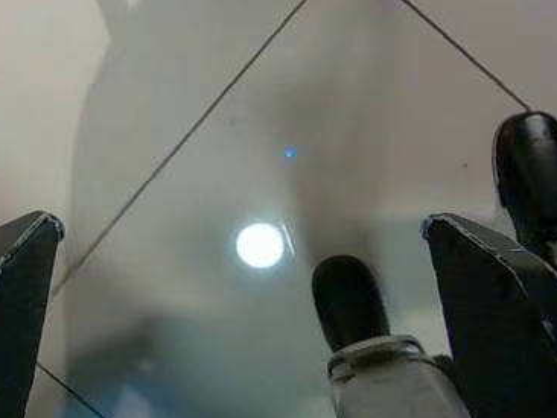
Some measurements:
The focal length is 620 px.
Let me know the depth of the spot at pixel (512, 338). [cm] About 9.1 cm
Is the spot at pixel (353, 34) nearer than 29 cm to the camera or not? No
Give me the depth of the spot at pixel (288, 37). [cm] About 66.4 cm
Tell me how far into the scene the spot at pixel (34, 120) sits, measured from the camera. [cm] About 68.2 cm
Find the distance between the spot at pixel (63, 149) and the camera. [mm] About 686 mm
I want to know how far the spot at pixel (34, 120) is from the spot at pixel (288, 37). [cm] About 30.2 cm
